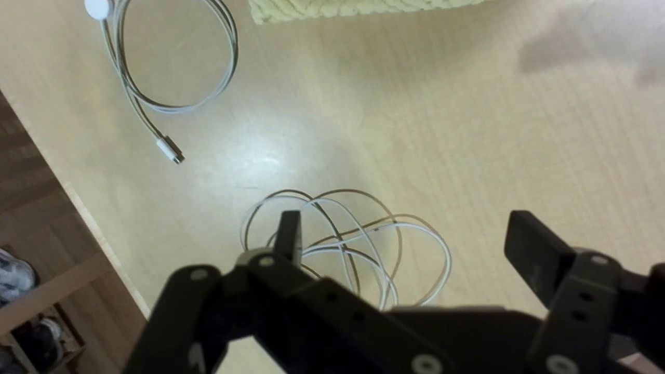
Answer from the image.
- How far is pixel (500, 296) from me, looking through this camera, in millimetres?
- 380 millimetres
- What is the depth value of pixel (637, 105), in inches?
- 12.0 inches
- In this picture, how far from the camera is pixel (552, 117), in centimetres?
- 32.1 centimetres
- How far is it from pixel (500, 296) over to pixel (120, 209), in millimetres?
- 439 millimetres
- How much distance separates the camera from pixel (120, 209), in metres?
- 0.461 metres
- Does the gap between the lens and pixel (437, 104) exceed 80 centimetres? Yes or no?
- No
